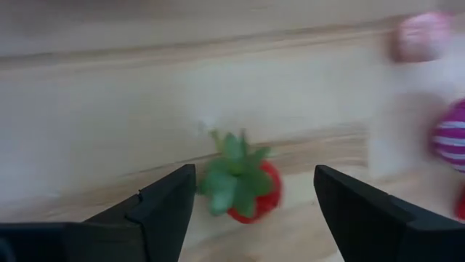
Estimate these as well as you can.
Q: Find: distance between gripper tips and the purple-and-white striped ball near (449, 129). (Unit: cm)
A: Something like 14.3 cm.
